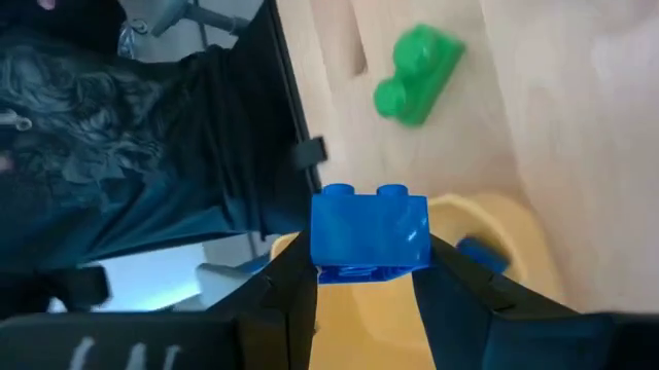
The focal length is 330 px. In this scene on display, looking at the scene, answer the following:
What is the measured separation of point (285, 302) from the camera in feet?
0.203

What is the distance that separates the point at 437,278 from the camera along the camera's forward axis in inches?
3.18

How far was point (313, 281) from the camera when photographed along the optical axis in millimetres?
85

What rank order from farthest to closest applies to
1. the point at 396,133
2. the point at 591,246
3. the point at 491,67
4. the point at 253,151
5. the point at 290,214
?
the point at 253,151 → the point at 290,214 → the point at 396,133 → the point at 491,67 → the point at 591,246

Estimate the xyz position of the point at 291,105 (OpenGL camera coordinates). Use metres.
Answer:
(-0.041, 0.085, -0.346)

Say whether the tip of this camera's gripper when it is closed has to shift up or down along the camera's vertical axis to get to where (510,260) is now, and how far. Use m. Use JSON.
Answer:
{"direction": "down", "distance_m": 0.029}

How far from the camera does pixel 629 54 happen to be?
0.159 meters

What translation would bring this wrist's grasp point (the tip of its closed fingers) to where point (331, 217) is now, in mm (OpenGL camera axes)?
(-11, 11, 25)

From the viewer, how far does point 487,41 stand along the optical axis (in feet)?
0.668

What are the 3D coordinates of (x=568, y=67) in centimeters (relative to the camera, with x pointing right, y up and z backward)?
(12.8, 6.4, -17.7)

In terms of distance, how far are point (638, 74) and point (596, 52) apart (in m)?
0.021

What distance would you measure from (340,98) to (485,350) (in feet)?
0.879

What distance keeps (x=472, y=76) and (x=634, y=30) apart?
0.257 feet

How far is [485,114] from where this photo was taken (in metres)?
0.213

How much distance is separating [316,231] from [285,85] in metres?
0.293

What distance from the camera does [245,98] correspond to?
427mm

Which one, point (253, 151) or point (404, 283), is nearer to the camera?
point (404, 283)

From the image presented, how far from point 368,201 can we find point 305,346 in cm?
3.8

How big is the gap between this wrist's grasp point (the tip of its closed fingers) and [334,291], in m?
0.209

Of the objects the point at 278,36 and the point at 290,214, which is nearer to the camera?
the point at 278,36

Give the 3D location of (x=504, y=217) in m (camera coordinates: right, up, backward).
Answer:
(0.099, -0.017, -0.189)

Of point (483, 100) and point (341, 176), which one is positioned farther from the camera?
point (341, 176)

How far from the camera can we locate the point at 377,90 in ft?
0.738

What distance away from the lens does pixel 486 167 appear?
0.219 meters

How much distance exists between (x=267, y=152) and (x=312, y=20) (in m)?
0.159

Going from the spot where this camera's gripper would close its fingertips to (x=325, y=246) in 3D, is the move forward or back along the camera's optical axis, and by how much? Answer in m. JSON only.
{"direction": "back", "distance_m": 0.027}

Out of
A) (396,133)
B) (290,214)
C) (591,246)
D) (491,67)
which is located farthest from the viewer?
(290,214)
